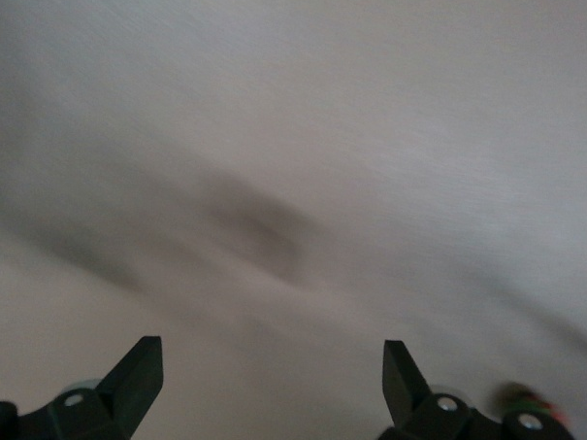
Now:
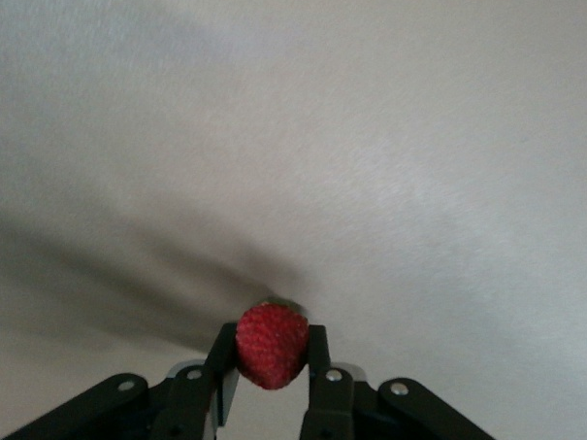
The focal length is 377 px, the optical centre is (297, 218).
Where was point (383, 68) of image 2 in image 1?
out of view
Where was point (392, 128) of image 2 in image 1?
out of view
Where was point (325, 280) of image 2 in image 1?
[569, 356]
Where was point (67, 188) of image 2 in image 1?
[417, 302]
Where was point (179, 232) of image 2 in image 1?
[480, 327]
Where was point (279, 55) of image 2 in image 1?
[565, 217]
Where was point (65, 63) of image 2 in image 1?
[432, 230]
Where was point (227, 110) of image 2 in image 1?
[525, 252]
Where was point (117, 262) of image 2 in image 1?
[438, 345]
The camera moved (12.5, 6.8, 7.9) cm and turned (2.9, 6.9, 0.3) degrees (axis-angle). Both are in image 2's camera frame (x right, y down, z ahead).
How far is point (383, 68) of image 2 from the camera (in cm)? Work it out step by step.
Match in image 1: out of view, so can't triangulate
Depth by eye ≈ 14.2 cm
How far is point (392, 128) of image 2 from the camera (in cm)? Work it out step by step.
Match in image 1: out of view, so can't triangulate
Depth by eye ≈ 14.8 cm
